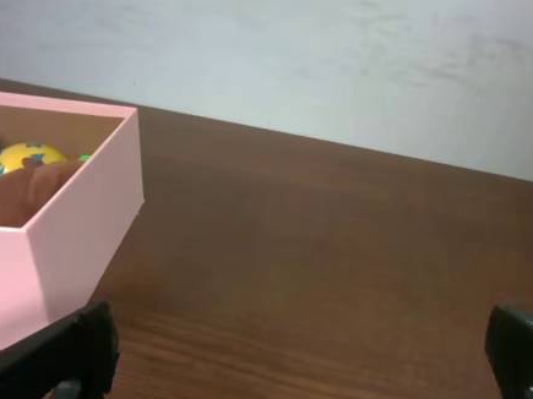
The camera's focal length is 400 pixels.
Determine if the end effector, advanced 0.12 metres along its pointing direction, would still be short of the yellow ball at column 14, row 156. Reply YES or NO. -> YES.
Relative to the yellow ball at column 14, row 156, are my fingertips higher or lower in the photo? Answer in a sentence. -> The fingertips are lower in the photo.
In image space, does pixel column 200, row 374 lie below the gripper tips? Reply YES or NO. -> YES.
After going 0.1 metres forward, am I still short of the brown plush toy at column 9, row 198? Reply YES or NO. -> YES.
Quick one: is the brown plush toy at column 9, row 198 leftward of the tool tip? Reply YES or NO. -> YES.
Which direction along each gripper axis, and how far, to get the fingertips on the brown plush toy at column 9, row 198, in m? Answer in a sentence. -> Using the gripper's own axes, the move from the fingertips to the brown plush toy at column 9, row 198 is 0.208 metres left, 0.056 metres down and 0.170 metres forward.
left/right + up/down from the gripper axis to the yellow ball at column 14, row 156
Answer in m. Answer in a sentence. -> Aligning the claw with the yellow ball at column 14, row 156 in the gripper's own frame takes 0.250 metres left and 0.051 metres down.
